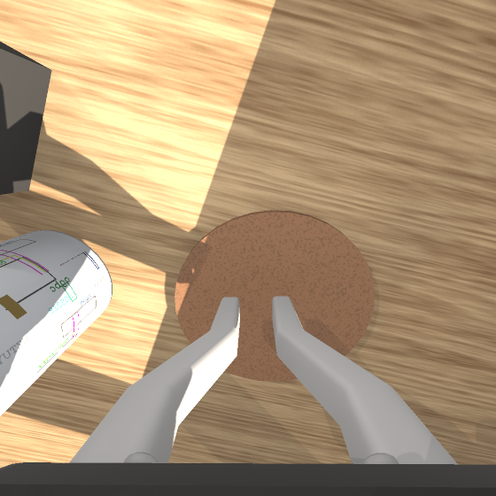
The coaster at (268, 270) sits 2 centimeters from the gripper's fingertips.
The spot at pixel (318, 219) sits 5 centimeters from the gripper's fingertips.
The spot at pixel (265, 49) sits 10 centimeters from the gripper's fingertips.
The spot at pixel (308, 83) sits 10 centimeters from the gripper's fingertips.
